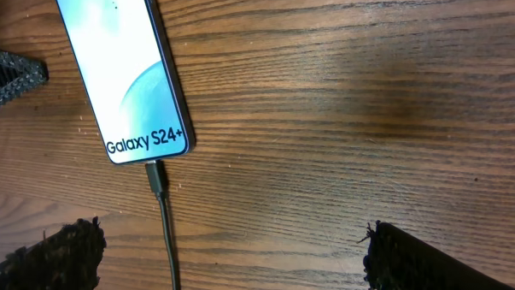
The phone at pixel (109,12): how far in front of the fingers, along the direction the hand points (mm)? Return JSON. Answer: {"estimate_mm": 109}
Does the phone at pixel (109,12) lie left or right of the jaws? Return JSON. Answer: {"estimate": "left"}
